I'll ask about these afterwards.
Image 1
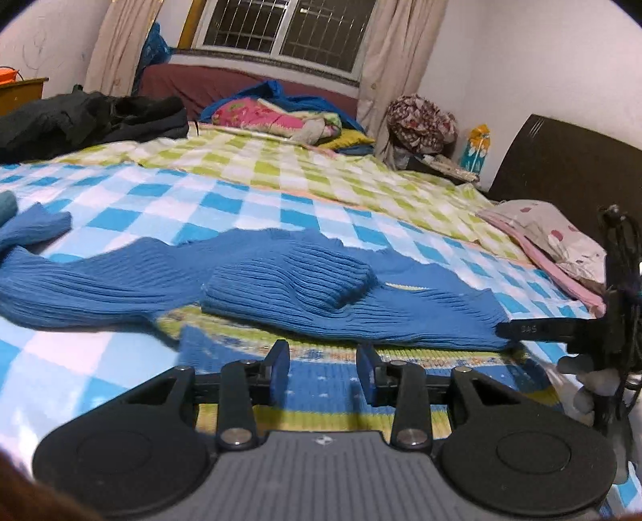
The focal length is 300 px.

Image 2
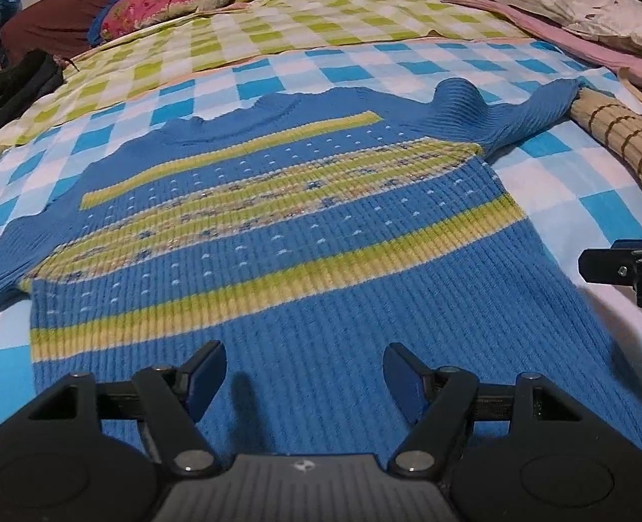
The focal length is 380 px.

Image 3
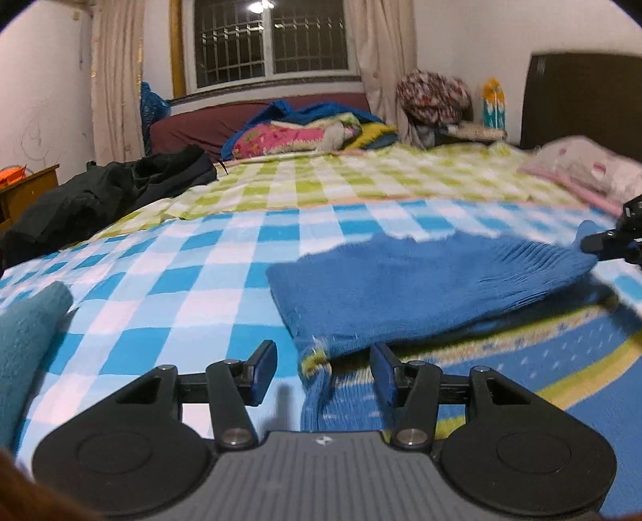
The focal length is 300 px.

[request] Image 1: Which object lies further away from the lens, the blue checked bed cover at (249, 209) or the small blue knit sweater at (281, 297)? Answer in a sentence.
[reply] The blue checked bed cover is the more distant one.
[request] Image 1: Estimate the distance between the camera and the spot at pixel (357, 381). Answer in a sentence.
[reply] I'd say 182 mm.
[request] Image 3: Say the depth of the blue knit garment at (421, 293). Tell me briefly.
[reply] 223 mm, roughly.
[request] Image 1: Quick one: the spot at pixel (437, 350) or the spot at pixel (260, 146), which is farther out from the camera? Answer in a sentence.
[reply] The spot at pixel (260, 146) lies farther out.
